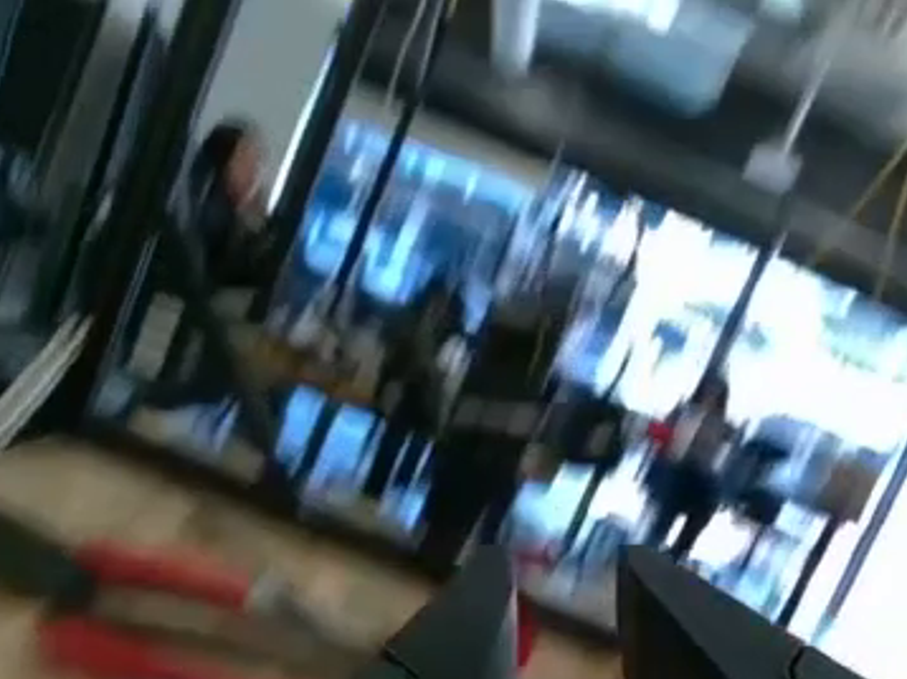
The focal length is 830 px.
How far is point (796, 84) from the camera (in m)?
3.44
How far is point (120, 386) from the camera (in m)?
0.78
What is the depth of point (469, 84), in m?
3.42
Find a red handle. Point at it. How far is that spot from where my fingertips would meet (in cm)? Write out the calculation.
Where the fingertips would meet: pixel (583, 588), depth ≈ 10.9 cm
Red handle: pixel (183, 576), depth ≈ 55.7 cm
Ahead = object depth − fingertip depth = 55.7 − 10.9 = 44.8 cm
Right of the fingertips ≈ -22.7 cm
Down from the fingertips ≈ 6.9 cm
Distance = √(ahead² + right² + down²) = √(44.8² + (-22.7)² + 6.9²) = 50.7 cm
